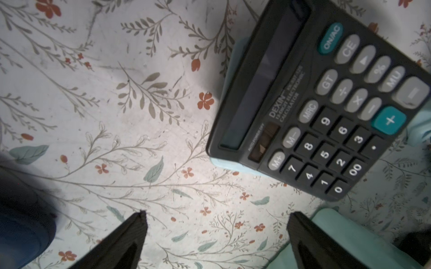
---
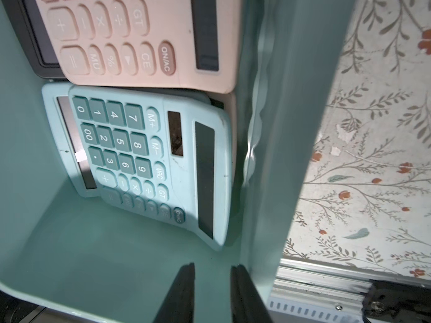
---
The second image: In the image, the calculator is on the left.
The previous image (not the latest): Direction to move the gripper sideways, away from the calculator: left.
